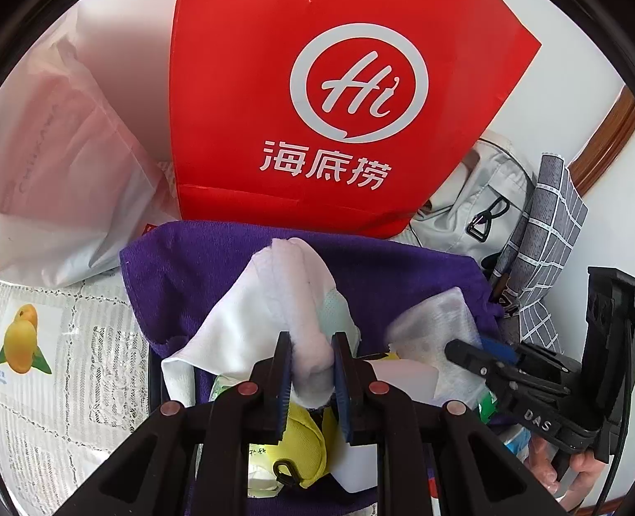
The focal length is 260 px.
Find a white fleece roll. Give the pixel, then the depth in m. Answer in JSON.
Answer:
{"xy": [304, 302], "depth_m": 0.127}

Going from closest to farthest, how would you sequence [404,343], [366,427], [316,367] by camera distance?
[366,427] < [316,367] < [404,343]

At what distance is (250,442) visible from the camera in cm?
6.1

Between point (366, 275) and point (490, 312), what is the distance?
0.158 meters

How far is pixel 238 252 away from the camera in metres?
0.188

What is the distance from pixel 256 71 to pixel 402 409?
16.7cm

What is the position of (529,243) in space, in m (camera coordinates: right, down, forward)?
(0.238, -0.022, 0.212)

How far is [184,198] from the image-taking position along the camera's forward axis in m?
0.185

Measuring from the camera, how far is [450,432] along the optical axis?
0.052 metres

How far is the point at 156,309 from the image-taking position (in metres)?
0.134

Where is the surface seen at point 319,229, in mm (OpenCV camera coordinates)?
(2, -26, 233)

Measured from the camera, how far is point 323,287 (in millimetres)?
168

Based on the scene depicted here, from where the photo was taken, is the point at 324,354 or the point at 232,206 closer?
the point at 324,354

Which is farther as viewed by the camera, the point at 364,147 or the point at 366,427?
the point at 364,147

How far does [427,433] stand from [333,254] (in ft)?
0.557

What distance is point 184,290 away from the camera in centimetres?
16.3

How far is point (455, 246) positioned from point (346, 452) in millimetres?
256

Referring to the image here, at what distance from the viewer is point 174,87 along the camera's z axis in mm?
107
